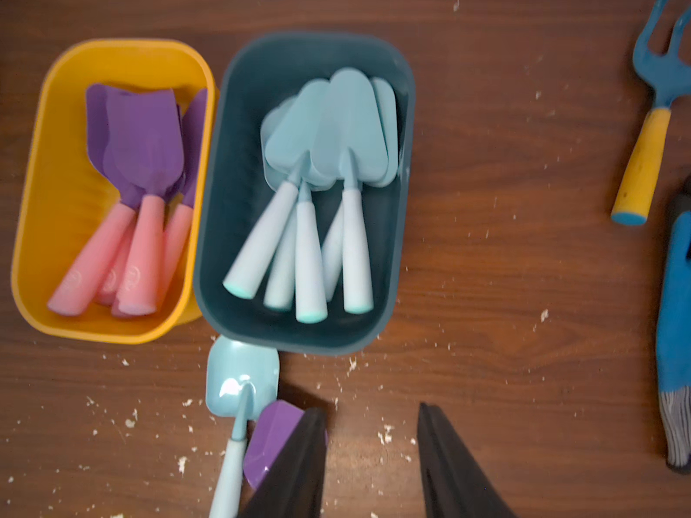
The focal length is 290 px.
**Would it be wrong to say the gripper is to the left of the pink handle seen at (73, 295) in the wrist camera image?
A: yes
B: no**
A

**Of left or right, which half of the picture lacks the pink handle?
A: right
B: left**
A

